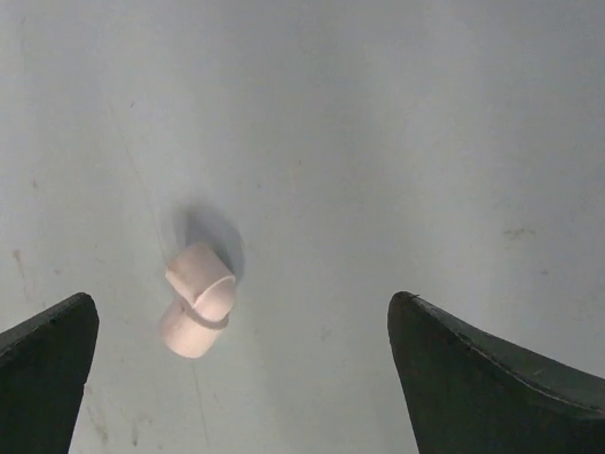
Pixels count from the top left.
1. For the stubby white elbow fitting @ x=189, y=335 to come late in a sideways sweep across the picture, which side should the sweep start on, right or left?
right
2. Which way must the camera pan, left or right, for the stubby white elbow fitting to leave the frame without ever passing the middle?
right
